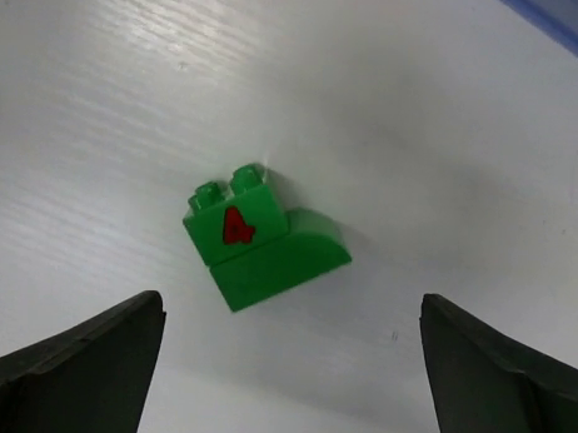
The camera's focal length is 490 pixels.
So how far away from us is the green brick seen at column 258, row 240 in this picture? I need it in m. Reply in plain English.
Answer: Measured from the camera, the green brick seen at column 258, row 240 is 0.169 metres away.
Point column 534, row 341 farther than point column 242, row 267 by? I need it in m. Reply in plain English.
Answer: The camera's distance to point column 534, row 341 is greater than its distance to point column 242, row 267 by 0.045 metres.
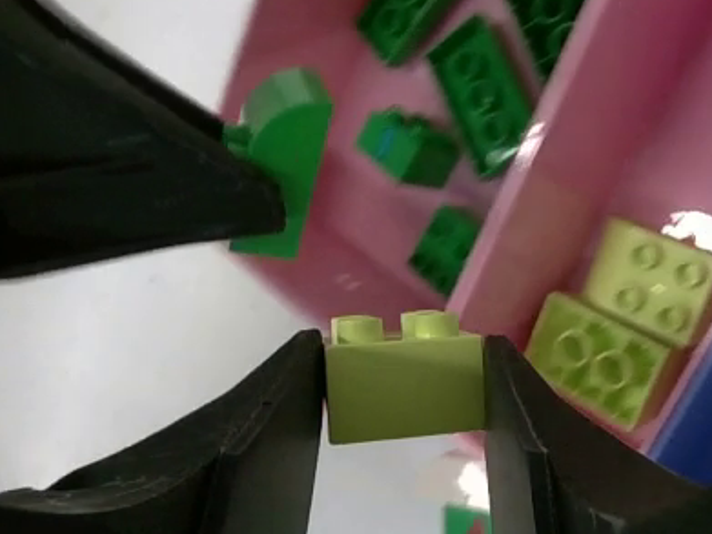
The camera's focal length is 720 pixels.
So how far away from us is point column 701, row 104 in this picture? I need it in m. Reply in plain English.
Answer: Measured from the camera, point column 701, row 104 is 0.241 metres away.
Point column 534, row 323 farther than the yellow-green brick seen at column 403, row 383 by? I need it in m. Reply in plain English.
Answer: The camera's distance to point column 534, row 323 is greater than its distance to the yellow-green brick seen at column 403, row 383 by 0.128 metres.
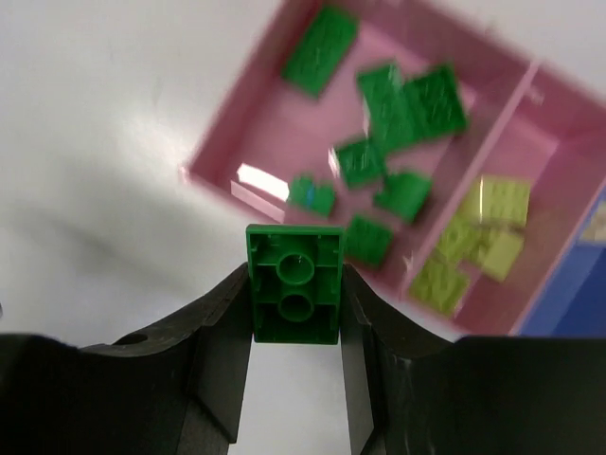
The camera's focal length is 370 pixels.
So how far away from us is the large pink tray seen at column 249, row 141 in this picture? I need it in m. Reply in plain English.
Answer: Measured from the camera, the large pink tray seen at column 249, row 141 is 0.286 metres away.
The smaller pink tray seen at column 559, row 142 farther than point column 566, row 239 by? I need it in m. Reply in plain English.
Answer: The camera's distance to the smaller pink tray seen at column 559, row 142 is greater than its distance to point column 566, row 239 by 0.055 metres.
